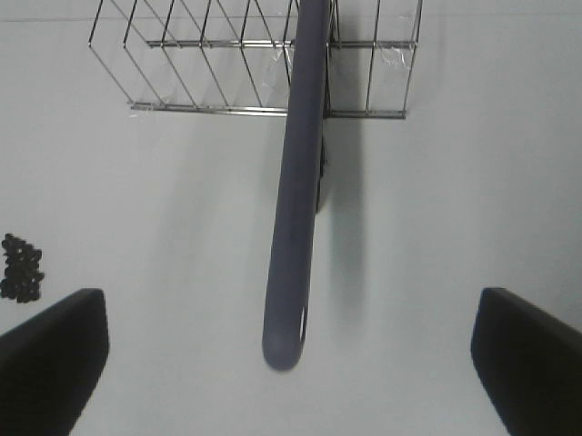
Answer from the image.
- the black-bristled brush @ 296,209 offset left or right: right by 0.6 centimetres
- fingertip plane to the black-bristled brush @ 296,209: 16.8 centimetres
